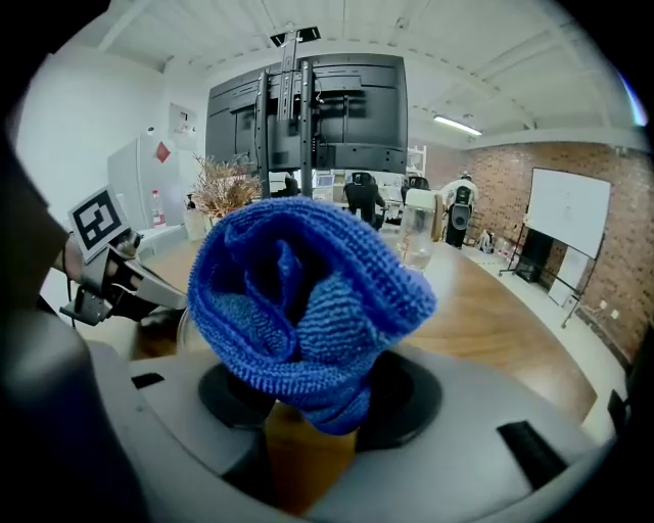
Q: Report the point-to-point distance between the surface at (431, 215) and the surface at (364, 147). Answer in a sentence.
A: The distance is about 565 mm.
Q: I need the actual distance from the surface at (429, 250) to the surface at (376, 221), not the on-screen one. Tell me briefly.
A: roughly 2089 mm
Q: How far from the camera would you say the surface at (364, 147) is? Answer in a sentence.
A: It's 594 mm away.
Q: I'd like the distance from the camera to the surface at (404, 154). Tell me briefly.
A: Roughly 589 mm.
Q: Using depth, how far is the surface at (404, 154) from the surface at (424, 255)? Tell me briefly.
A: Looks like 611 mm.
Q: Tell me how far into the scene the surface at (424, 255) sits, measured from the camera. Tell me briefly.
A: 264 mm from the camera.
